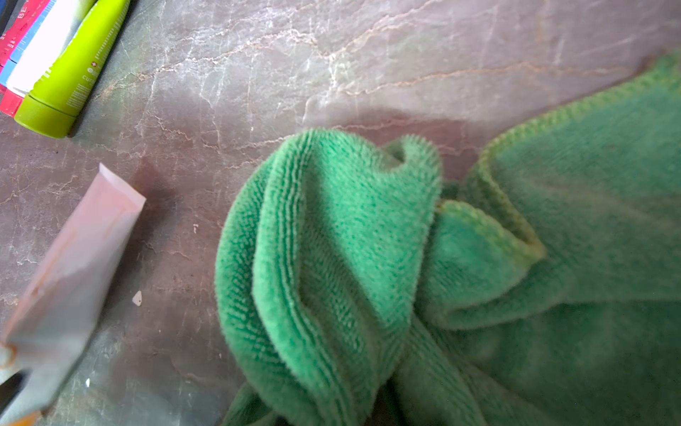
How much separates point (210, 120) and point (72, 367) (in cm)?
18.4

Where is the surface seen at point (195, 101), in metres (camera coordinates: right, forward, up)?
(-0.096, 0.162, 0.068)

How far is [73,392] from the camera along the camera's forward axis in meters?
0.16

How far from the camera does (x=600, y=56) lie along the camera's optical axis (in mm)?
86

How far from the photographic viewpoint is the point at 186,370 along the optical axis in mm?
129

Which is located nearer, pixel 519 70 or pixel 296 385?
pixel 296 385

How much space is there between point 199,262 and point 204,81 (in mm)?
113

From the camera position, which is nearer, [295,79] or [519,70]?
[519,70]

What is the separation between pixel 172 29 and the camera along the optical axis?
186 millimetres

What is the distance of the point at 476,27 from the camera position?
10.3 cm

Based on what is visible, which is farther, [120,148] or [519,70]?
[120,148]

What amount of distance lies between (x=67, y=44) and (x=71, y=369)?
246mm

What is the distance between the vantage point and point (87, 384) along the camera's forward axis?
15.5 centimetres

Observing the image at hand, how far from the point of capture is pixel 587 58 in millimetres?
87

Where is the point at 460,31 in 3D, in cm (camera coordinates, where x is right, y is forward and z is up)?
(5.5, 10.5, 7.3)

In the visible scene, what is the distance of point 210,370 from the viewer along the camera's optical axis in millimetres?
124

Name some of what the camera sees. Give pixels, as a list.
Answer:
- cloth [331, 257]

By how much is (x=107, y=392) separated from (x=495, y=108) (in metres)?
0.26
